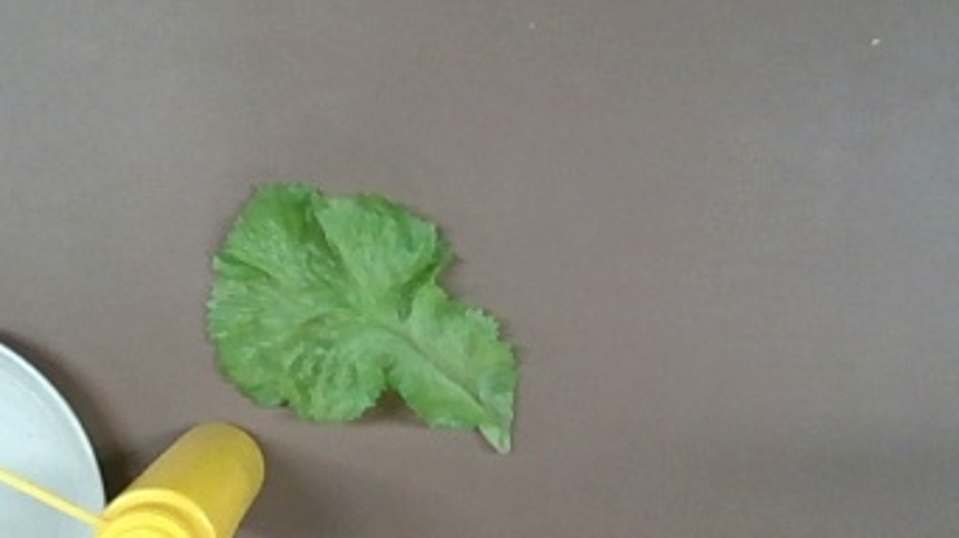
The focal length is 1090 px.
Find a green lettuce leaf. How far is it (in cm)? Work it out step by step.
Position in the image: (335, 315)
Edges: (215, 286), (500, 335)
Apparent span = √((500 − 215)² + (335 − 286)²) = 289 px
True span ≈ 14.2 cm
Depth = focal length × true span / apparent span = 1090 × 14.2 / 289 = 53.6 cm
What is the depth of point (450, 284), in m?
0.536
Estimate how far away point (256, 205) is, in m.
0.528
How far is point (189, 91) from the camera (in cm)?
52.7
